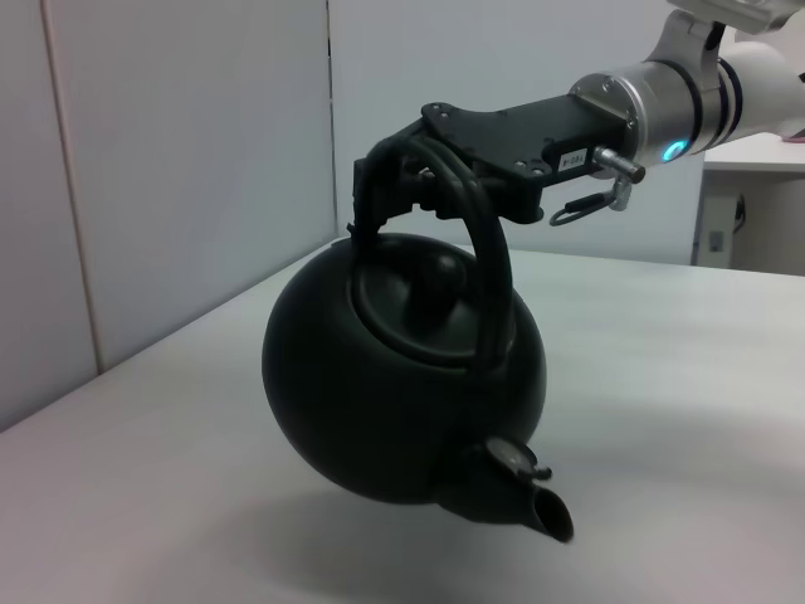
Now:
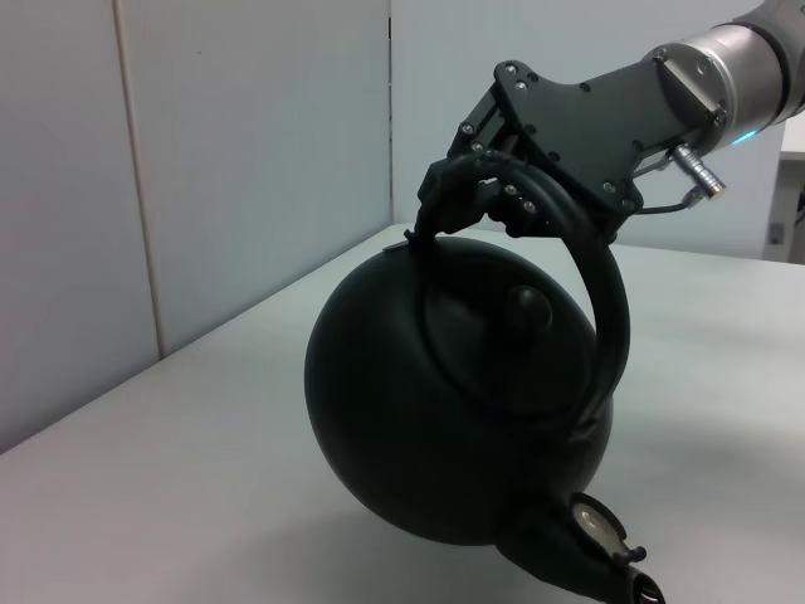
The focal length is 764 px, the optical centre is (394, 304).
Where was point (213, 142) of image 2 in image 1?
[149, 159]
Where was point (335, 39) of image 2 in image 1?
[273, 57]
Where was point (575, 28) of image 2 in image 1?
[507, 45]
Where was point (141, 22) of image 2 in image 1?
[72, 41]
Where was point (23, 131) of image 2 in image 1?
out of view
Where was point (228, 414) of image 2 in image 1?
[165, 428]
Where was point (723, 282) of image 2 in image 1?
[653, 288]
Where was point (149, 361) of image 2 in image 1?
[88, 376]
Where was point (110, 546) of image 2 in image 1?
[41, 561]
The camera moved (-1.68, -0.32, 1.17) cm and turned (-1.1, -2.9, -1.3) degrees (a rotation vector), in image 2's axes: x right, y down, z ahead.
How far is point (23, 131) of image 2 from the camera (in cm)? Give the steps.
Same point in image 1: out of view, so can't triangulate
Estimated depth ≈ 43.5 cm
